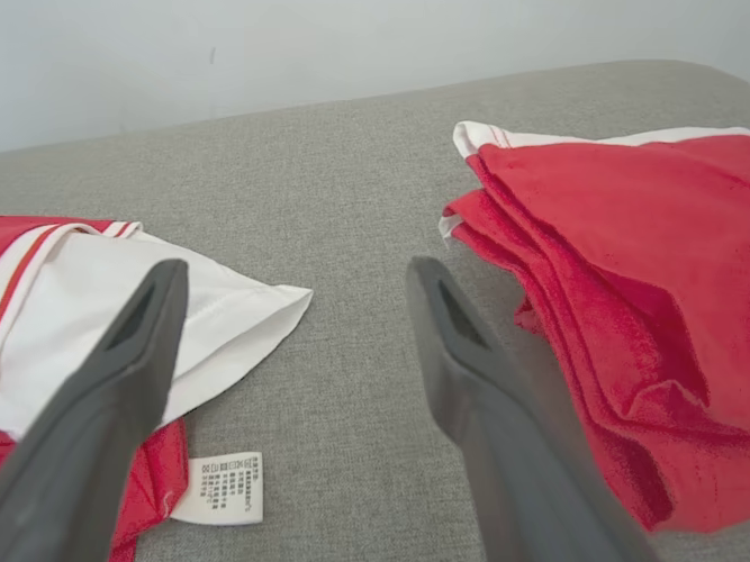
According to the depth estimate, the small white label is eighteen centimetres from the camera.
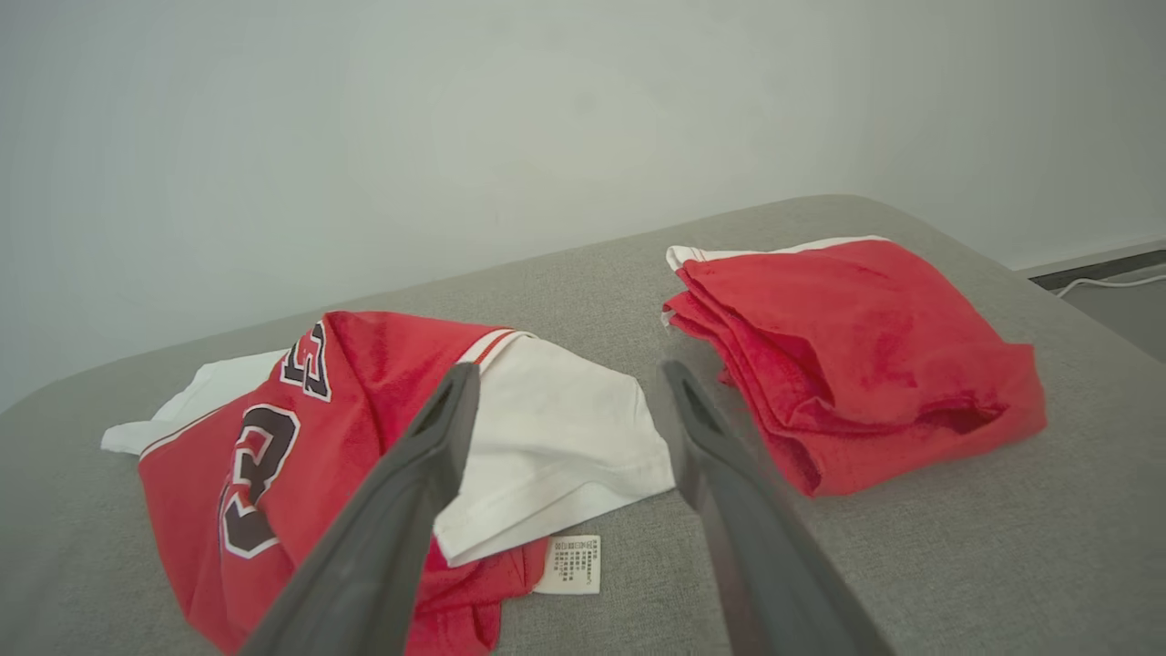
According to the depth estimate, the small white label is twenty centimetres from the camera.
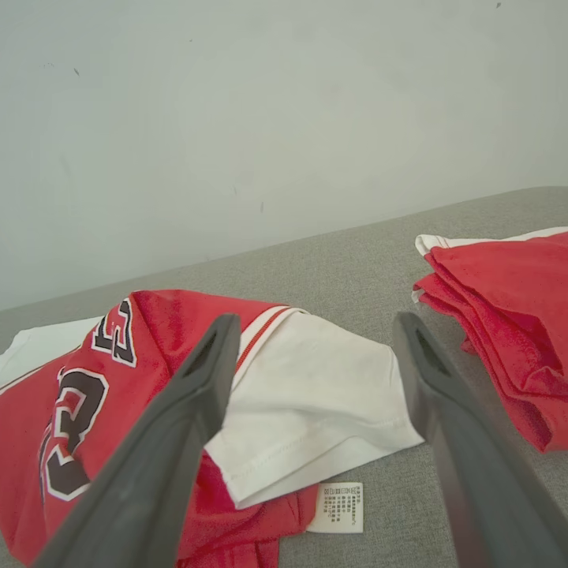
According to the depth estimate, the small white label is twenty centimetres from the camera.
